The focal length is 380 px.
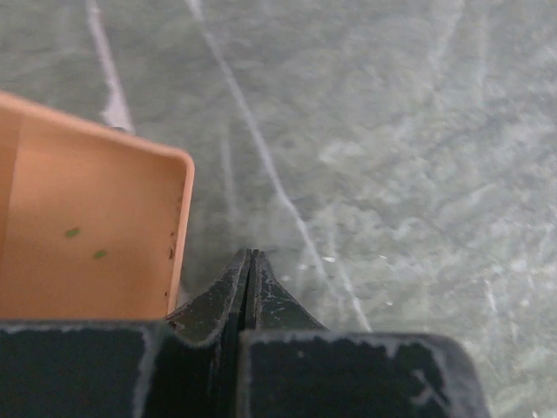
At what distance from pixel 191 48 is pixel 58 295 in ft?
0.35

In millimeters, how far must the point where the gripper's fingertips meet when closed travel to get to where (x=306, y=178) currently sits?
40

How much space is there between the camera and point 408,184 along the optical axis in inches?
6.83

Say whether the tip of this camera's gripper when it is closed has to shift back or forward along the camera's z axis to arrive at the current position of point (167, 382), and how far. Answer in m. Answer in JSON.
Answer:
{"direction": "back", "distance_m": 0.112}

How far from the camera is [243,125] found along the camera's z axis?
6.07 inches

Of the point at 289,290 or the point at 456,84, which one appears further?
the point at 456,84

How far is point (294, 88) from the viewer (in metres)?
0.16

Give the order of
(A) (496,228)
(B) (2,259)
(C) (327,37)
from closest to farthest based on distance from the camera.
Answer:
(B) (2,259) < (C) (327,37) < (A) (496,228)

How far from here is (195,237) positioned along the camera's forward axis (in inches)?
5.87

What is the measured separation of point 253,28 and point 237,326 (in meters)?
0.13

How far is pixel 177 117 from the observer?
0.484ft

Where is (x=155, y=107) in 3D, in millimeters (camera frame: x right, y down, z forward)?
(-48, -40, 145)

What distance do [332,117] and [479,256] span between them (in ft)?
0.32

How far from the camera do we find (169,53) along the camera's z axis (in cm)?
14.7

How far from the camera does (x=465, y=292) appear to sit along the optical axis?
0.18 metres

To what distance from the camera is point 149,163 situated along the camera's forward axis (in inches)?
5.50

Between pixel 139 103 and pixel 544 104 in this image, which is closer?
pixel 139 103

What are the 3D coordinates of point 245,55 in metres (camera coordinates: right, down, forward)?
(-0.014, -0.063, 0.155)

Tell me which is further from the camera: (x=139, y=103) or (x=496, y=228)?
(x=496, y=228)

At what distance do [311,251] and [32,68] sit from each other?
12.8cm

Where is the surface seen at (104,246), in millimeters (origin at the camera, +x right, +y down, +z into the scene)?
(-67, 14, 141)

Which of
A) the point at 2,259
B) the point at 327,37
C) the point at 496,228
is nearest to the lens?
the point at 2,259

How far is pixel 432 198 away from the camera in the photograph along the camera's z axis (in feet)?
0.58

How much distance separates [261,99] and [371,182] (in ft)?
0.20

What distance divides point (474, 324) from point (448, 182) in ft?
0.23

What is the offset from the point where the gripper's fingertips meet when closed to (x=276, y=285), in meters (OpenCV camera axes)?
(0.010, 0.002, -0.048)

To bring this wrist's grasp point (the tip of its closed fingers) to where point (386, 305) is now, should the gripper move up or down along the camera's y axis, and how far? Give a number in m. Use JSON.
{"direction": "down", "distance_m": 0.025}
